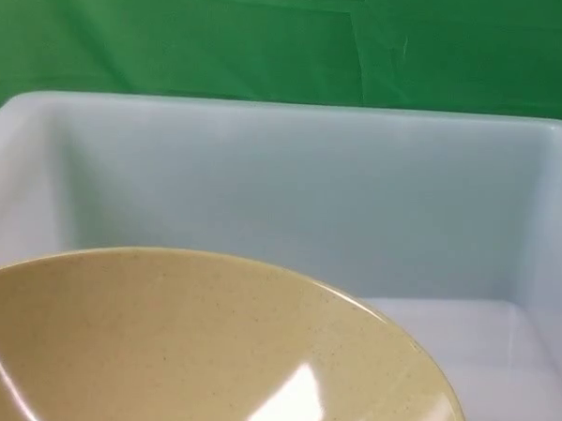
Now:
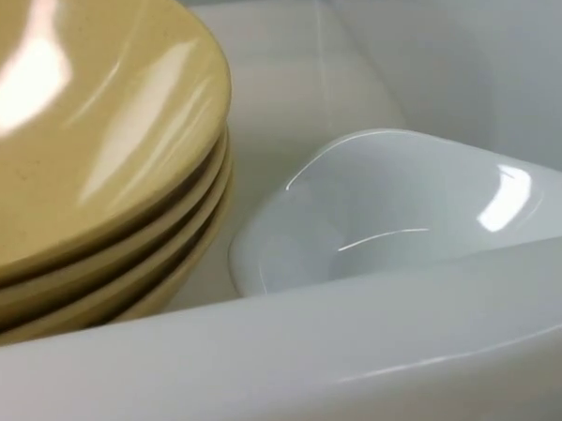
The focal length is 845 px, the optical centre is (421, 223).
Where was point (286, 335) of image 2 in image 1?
out of view
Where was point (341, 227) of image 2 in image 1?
out of view
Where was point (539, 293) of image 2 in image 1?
out of view
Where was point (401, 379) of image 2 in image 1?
out of view
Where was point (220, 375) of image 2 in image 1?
out of view
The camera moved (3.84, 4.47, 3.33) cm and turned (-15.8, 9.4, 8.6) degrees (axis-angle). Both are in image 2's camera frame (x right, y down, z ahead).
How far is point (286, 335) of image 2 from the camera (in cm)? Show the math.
Same point in image 1: out of view, so can't triangulate
Estimated depth ~ 16.5 cm
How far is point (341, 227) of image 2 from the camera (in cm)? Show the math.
Same point in image 1: out of view, so can't triangulate
Estimated depth ~ 30.8 cm
